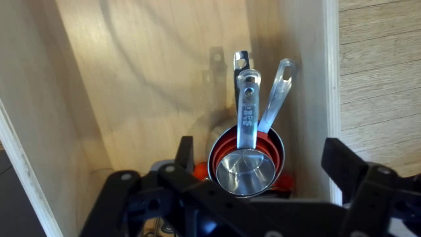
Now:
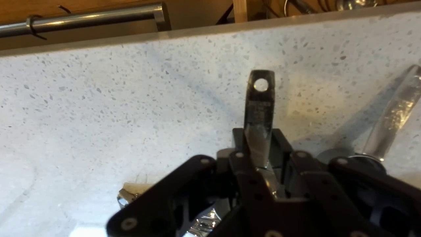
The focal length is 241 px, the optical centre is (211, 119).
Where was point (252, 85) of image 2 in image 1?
moved
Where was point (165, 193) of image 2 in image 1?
on the gripper
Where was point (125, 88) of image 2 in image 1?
out of view
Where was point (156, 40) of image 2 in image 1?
out of view
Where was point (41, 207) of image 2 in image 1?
out of view
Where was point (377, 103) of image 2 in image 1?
out of view
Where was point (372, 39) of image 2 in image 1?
out of view
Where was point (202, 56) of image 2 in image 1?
out of view
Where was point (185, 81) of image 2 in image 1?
out of view
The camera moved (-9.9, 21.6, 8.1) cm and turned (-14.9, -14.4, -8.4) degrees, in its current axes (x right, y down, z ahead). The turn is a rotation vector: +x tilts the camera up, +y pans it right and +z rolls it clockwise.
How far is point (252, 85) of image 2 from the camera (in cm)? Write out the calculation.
Same point in image 1: it moved, so can't triangulate
Depth ≈ 15.1 cm
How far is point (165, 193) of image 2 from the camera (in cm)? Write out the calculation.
Same point in image 1: it moves with the camera, so can't triangulate
Depth ≈ 9.6 cm
